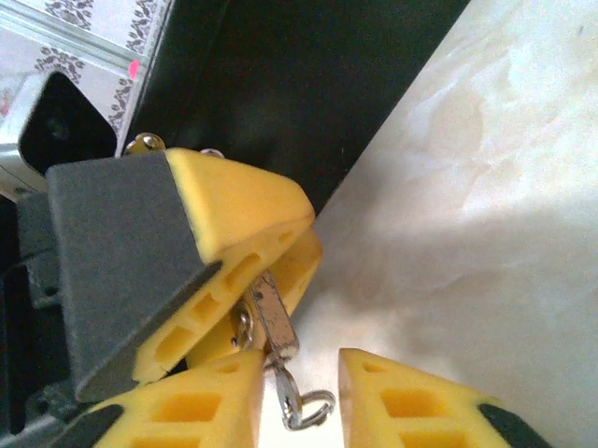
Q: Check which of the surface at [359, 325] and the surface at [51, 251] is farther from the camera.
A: The surface at [359, 325]
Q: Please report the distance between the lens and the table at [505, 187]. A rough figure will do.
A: 96 millimeters
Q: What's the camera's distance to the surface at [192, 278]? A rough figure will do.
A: 77 millimeters
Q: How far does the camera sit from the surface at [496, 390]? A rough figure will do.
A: 86 millimeters
